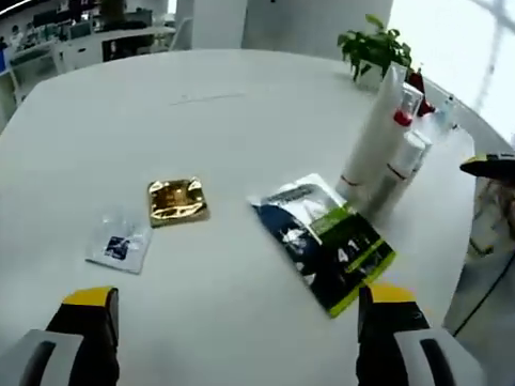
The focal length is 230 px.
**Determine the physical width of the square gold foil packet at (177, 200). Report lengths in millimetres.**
63

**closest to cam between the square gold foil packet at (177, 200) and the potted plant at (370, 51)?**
square gold foil packet

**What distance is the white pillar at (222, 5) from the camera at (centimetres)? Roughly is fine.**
217

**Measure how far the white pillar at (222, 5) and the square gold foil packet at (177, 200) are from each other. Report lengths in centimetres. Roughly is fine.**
295

